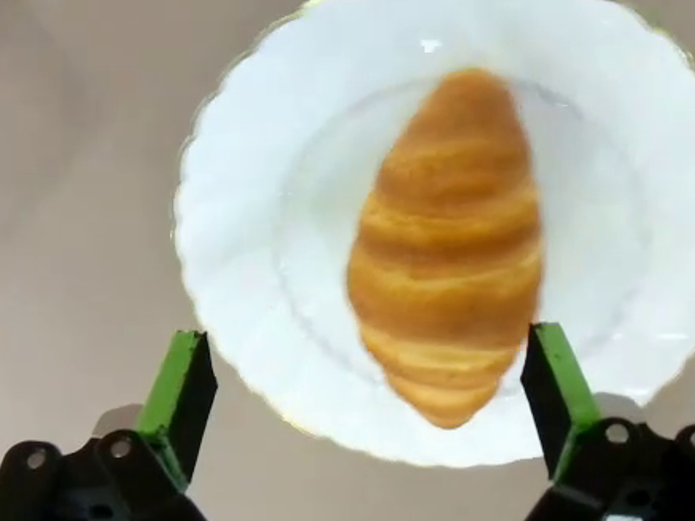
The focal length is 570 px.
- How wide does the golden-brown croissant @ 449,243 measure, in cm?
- 6.5 cm
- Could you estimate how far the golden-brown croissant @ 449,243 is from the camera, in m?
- 0.170 m
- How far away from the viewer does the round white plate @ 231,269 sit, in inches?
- 8.9 in
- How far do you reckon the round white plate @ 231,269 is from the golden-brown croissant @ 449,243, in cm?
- 9.6 cm
